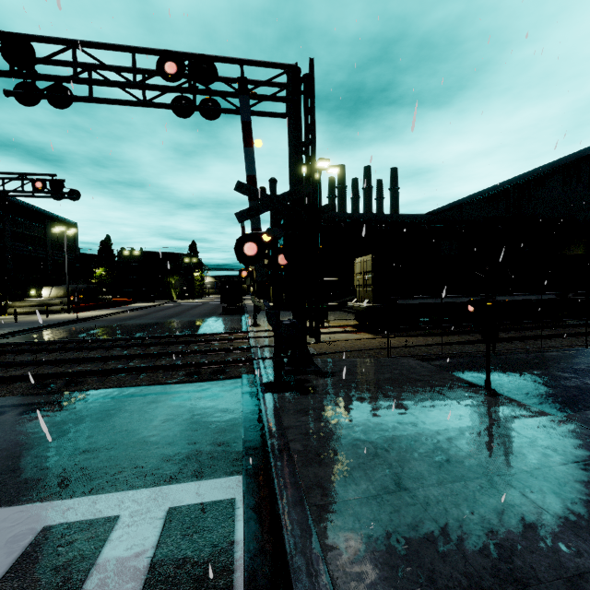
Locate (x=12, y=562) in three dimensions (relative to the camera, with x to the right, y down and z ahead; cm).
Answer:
(-292, 276, 304)

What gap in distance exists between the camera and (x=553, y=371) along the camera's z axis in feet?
29.0

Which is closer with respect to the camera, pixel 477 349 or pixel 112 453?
pixel 112 453

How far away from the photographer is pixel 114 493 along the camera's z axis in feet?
13.3

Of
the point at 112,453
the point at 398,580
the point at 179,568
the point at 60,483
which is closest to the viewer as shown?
the point at 398,580

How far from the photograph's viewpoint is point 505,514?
3180mm

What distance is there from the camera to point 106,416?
259 inches

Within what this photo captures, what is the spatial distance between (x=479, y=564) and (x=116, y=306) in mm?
53203

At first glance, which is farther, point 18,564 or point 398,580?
point 18,564

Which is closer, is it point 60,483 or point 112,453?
point 60,483

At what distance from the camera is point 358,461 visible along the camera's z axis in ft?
13.8

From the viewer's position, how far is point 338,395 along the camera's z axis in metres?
6.80

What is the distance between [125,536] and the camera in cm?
334

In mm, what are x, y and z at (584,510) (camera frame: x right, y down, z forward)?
(3151, 2347, 3217)

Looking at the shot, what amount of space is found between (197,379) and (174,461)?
14.2ft

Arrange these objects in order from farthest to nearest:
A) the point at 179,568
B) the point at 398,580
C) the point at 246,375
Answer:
the point at 246,375
the point at 179,568
the point at 398,580

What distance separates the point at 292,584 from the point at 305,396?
4.26 meters

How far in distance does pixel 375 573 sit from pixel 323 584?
0.48 meters

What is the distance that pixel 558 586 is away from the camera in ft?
7.93

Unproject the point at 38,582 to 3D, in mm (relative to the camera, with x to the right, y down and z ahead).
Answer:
(-2466, 2759, 2834)

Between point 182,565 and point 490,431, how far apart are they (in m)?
4.87

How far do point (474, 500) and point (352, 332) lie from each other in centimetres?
1226

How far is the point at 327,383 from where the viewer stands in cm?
759
